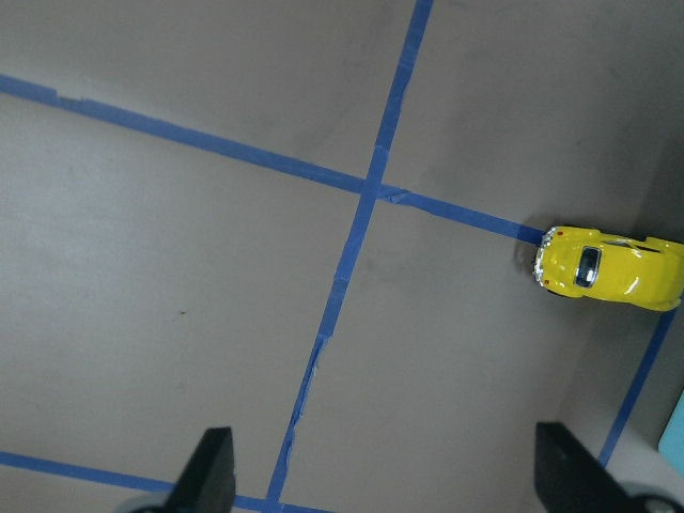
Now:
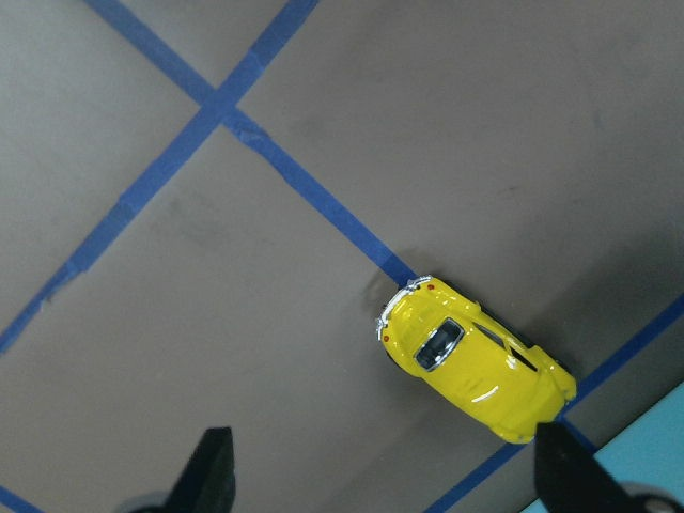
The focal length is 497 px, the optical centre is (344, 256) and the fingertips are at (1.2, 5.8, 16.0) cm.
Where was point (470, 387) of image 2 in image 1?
[623, 283]
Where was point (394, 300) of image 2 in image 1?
[540, 254]
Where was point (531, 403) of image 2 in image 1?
[668, 275]
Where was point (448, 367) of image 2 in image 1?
[601, 278]
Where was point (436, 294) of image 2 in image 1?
[566, 236]
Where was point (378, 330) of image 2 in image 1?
[538, 279]
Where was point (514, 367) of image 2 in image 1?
[644, 256]
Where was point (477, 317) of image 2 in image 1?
[601, 237]
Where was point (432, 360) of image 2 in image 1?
[586, 280]
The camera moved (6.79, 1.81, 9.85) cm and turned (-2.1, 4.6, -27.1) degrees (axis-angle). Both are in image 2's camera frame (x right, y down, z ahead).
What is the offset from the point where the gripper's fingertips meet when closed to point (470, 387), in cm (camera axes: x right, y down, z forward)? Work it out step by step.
Same point in image 1: (623, 283)
Lens distortion: small
Without the rotation = (623, 283) rotated by (2.1, -4.6, 27.1) degrees = (536, 374)
Parallax in x = 536 - 470 = 66 px
Pixels from centre = 536 - 344 = 192 px
Depth = (focal length * move right - pixels from centre * move ahead) / parallax = (497 * 6.79 - 192 * 9.85) / 66 = (3374.63 - 1891.2) / 66 = 1483.43 / 66 = 22.5 cm
Right of the camera = (x - centre x) * depth / focal length = (470 - 344) * 22.5 / 497 = 5.7 cm
Down from the camera = (y - centre y) * depth / focal length = (387 - 256) * 22.5 / 497 = 5.9 cm
From the fingertips = (right, down, depth) - fingertips = (5.7, 5.9, 22.5) - (1.2, 5.8, 16.0) = (4.5, 0.1, 6.5) cm
Would closing now pinch that exact spot? no
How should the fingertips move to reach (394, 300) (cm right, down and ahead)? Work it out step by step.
Same point in image 1: (540, 254)
Lens distortion: small
Without the rotation = (540, 254) rotated by (2.1, -4.6, 27.1) degrees = (481, 315)
Parallax in x = 481 - 394 = 87 px
Pixels from centre = 481 - 344 = 137 px
Depth = (focal length * move right - pixels from centre * move ahead) / parallax = (497 * 6.79 - 137 * 9.85) / 87 = (3374.63 - 1349.45) / 87 = 2025.18 / 87 = 23.3 cm
Right of the camera = (x - centre x) * depth / focal length = (394 - 344) * 23.3 / 497 = 2.3 cm
Down from the camera = (y - centre y) * depth / focal length = (300 - 256) * 23.3 / 497 = 2.1 cm
From the fingertips = (right, down, depth) - fingertips = (2.3, 2.1, 23.3) - (1.2, 5.8, 16.0) = (1.1, -3.7, 7.3) cm
Would closing now pinch that exact spot? no
